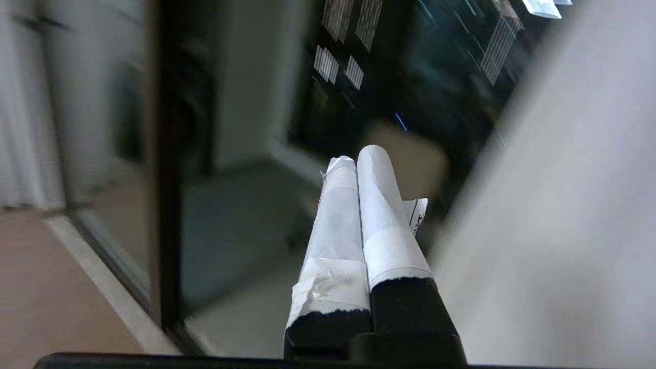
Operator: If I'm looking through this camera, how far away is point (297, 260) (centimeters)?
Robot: Around 201 cm.
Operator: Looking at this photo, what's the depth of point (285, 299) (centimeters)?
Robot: It's 175 cm away.
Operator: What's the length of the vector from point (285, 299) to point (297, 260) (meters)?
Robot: Straight line: 0.30 m.
